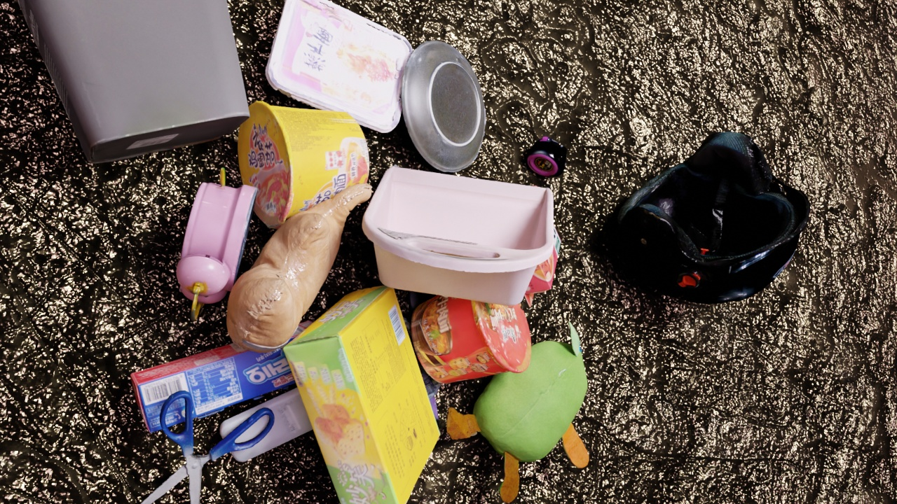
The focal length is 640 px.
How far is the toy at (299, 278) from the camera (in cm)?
70.3
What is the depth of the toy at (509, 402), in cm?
87.8
